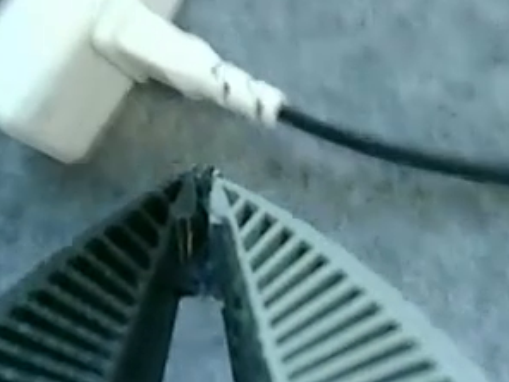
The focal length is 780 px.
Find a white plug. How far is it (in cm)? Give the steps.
Position in the image: (188, 61)
Edge pixels: (105, 12), (258, 121)
Span in the image = sqrt((258 - 105)^2 + (121 - 12)^2) = 188 px
True span: about 4.4 cm
Distance from the camera = focal length * true span / span in the image = 780 * 4.4 / 188 = 18.3 cm
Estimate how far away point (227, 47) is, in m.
0.20
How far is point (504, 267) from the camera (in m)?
0.15
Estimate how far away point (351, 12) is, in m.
0.19
